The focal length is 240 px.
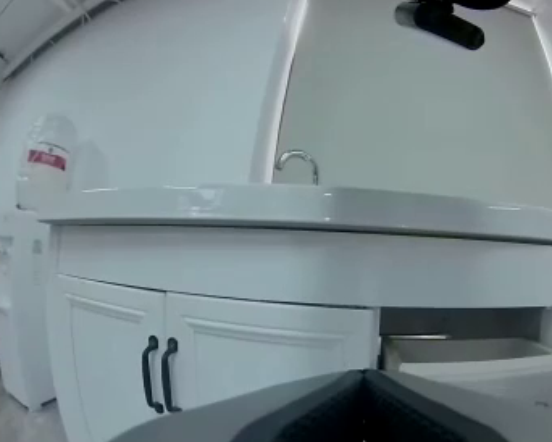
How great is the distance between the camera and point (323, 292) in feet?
0.928

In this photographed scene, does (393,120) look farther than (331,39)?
No

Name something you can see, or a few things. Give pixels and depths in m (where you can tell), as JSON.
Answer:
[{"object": "faucet", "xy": [297, 154], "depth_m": 0.735}, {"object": "drawer", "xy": [543, 371]}, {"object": "sink counter", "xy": [333, 212], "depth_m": 0.280}]

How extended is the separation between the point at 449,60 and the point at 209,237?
139.2 cm

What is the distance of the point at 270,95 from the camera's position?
39.78 inches

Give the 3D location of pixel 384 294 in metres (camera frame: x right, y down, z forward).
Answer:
(0.126, 0.087, 0.259)

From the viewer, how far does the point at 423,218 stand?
25.0cm

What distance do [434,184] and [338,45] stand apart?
2.890 feet

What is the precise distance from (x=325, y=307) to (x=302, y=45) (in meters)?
1.372

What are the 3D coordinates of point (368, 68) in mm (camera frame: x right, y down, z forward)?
(395, -758, 1044)

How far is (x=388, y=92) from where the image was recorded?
3.243ft

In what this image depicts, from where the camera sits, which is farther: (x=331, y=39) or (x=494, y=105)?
(x=331, y=39)

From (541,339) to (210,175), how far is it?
1.037 m

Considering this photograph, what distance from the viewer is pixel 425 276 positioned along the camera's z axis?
24.7 cm

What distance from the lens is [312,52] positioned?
1.157 m

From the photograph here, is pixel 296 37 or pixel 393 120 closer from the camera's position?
pixel 393 120

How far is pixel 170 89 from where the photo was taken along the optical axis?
1.131m

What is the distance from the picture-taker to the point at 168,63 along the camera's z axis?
46.93 inches
